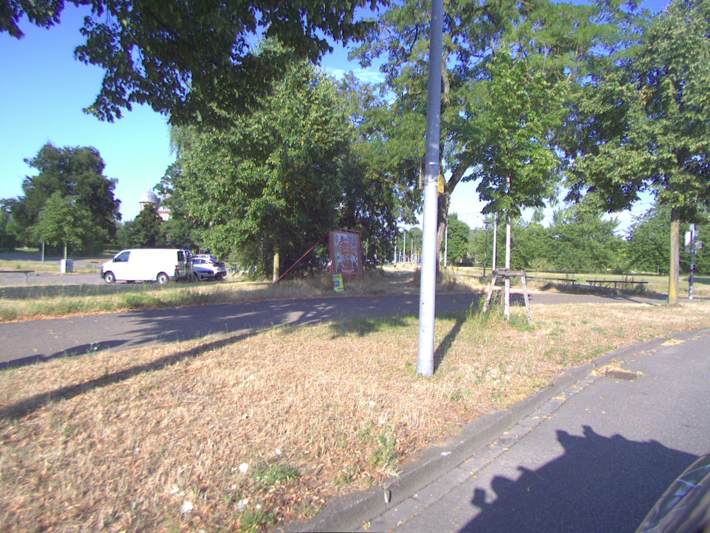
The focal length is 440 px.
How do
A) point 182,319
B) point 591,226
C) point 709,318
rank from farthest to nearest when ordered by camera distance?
point 591,226
point 709,318
point 182,319

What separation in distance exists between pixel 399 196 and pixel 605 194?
10.3 meters

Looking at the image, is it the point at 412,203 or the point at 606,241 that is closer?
the point at 412,203

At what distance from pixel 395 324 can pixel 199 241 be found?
9.99 metres

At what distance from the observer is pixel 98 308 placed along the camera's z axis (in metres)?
9.51

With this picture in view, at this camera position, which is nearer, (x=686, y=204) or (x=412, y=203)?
(x=686, y=204)

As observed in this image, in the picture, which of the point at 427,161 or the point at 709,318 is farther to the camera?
the point at 709,318

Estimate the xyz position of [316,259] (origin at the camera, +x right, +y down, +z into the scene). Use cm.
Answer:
(-235, -44, 2673)

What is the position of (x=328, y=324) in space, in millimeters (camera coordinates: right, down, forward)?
(-532, 1107, 8672)

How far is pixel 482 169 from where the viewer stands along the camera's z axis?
31.2 feet

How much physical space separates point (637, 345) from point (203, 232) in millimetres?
13054

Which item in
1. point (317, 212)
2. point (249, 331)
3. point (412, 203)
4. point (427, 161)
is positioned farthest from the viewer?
point (412, 203)

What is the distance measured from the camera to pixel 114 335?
7037mm

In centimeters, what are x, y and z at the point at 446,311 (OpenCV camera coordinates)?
(244, 115, 1196)

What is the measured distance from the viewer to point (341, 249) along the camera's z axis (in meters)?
17.2

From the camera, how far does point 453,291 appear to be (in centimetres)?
1867

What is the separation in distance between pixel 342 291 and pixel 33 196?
63955mm

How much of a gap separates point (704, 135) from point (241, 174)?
1399 cm

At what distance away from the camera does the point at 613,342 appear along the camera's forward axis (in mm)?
8041

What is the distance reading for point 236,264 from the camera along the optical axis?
21200 mm

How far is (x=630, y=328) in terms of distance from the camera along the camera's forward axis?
9959mm

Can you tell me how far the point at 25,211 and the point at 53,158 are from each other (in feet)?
28.0

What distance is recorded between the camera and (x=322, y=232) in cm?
1554
